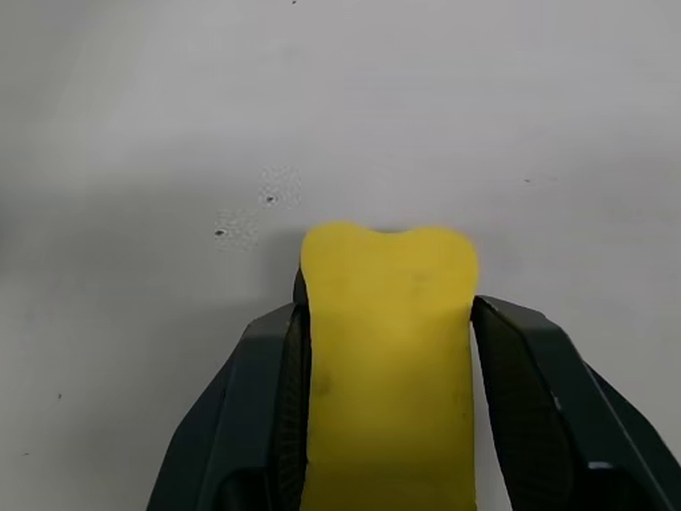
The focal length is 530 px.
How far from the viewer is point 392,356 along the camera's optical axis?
8.9 cm

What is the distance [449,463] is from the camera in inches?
3.20

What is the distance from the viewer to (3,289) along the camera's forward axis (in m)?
0.112

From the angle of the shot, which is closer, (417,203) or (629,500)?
(629,500)

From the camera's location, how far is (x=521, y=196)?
0.126 meters

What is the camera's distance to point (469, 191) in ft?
0.418

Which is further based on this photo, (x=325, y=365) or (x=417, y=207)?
(x=417, y=207)

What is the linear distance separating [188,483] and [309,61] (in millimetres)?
119

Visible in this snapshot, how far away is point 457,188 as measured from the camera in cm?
12.8

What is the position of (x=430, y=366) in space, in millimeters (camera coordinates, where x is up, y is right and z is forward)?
(-19, 15, 88)

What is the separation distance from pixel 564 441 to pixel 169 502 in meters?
0.047

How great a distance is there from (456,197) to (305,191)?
0.036 m

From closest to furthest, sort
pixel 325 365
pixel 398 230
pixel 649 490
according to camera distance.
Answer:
pixel 649 490
pixel 325 365
pixel 398 230

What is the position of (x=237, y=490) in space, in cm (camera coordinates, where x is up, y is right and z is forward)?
(-2.7, -1.2, 6.0)

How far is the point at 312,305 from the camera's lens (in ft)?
0.302

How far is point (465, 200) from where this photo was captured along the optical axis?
0.126m

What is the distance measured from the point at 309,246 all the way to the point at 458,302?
0.029m

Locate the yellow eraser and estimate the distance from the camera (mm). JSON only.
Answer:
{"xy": [386, 394], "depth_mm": 86}
